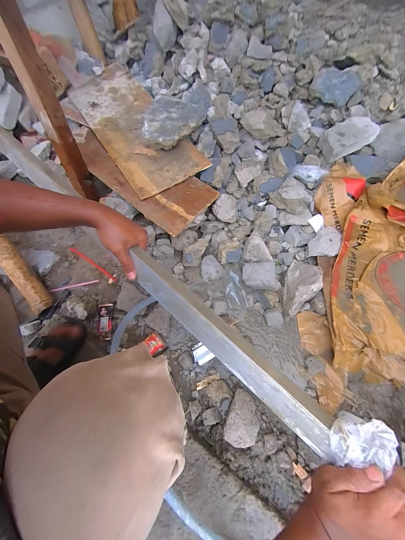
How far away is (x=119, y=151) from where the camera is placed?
31.92 inches

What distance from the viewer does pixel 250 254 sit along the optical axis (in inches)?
26.98

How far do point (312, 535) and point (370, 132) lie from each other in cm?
103.8

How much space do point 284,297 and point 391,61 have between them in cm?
101.5

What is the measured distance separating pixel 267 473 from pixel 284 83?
126.9cm

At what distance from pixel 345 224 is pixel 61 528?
33.68 inches

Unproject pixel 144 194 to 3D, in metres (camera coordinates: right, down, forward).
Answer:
(-0.205, -0.265, 0.714)

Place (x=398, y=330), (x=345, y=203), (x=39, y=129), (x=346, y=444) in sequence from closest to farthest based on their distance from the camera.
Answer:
(x=346, y=444) < (x=398, y=330) < (x=345, y=203) < (x=39, y=129)

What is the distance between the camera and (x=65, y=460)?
0.457 ft

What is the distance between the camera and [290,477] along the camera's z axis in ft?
1.55

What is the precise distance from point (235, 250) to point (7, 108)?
1.36 meters

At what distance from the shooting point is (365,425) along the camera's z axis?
24.1cm

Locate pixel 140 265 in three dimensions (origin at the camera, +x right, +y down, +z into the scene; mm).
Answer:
(-115, -9, 372)

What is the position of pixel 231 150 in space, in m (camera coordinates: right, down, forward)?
(0.116, -0.485, 0.819)

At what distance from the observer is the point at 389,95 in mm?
799

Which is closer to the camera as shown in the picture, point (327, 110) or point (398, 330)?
point (398, 330)

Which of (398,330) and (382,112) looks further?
(382,112)

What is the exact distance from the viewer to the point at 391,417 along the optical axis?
514 millimetres

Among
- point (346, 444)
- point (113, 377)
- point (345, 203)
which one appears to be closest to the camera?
point (113, 377)

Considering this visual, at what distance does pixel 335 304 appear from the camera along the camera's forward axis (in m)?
0.59

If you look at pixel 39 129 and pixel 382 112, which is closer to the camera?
pixel 382 112

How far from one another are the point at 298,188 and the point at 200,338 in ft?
2.13

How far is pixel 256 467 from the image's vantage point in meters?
0.48
